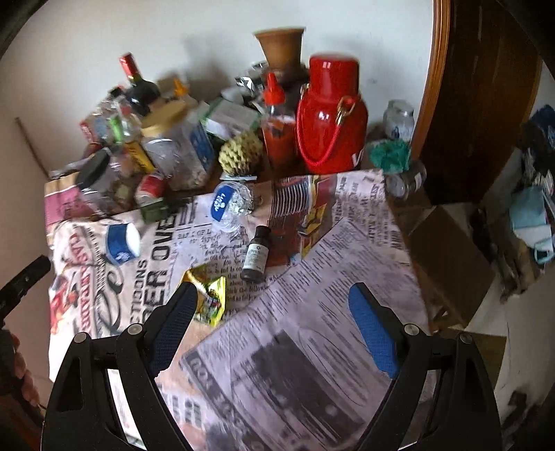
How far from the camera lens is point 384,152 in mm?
519

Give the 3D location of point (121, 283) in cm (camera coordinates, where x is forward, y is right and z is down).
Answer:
(30.3, -26.6, 9.6)

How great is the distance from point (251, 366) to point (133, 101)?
50.3cm

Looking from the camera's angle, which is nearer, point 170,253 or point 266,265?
point 266,265

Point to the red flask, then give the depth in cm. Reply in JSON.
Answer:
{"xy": [329, 115], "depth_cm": 24.0}

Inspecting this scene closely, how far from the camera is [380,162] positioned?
1.721ft

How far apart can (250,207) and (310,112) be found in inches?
6.41

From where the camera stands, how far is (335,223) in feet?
0.982

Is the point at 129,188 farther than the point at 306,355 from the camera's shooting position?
Yes

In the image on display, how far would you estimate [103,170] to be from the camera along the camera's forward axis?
0.921ft

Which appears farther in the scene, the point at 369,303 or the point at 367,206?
the point at 367,206

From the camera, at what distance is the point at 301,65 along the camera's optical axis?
289 millimetres

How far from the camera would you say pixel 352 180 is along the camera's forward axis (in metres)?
0.302

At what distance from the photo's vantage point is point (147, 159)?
14.87 inches

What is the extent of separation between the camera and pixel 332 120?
240 millimetres

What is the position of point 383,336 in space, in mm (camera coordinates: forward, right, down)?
(71, 46, 44)

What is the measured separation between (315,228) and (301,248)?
1.45 inches

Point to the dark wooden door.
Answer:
[486,104]

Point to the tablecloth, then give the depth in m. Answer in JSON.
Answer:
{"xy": [295, 347], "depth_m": 0.224}

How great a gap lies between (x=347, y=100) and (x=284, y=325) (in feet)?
0.960

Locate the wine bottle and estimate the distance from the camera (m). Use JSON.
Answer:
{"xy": [138, 86], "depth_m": 0.297}
